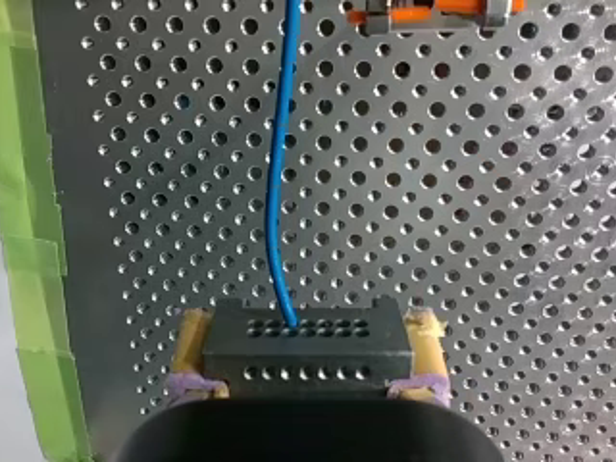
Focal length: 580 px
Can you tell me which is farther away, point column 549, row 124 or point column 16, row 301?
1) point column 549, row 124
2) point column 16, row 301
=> 2
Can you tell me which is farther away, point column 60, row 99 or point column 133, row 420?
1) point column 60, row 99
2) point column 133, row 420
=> 2
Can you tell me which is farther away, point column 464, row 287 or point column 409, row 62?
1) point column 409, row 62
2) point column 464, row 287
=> 2
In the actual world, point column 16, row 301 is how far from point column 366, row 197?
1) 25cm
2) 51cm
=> 1
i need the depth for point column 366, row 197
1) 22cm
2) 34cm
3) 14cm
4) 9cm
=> 2
